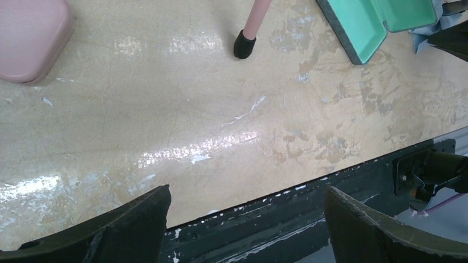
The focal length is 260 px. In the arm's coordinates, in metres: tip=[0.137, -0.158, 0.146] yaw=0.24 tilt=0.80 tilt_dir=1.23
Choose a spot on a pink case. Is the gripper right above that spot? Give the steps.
Pink case: pixel (36, 20)
Where the gripper would land: (184, 147)
Gap right in the image ≈ -0.101 m
Gap up in the image ≈ 0.101 m
Image right, in the arm's axes = (cos(yaw), sin(yaw)) = (cos(0.24), sin(0.24)) = (0.971, 0.238)
Image up, in the arm's axes = (-sin(yaw), cos(yaw)) = (-0.238, 0.971)
Move = gap right × image right + gap up × image up = -0.101 × (0.971, 0.238) + 0.101 × (-0.238, 0.971) = (-0.122, 0.074) m
Goal = tip + move = (0.137, -0.158) + (-0.122, 0.074) = (0.015, -0.084) m
Length of the move = √((-0.122)² + 0.074²) = 0.143 m
Lined up (within 0.02 m)? 0.143 ≥ 0.02, so no
